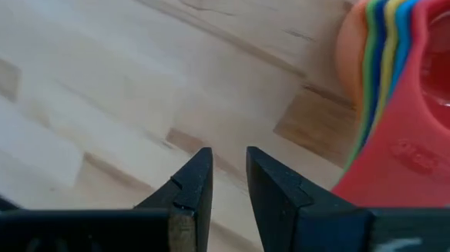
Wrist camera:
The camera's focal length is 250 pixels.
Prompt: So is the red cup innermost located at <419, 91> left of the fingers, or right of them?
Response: right

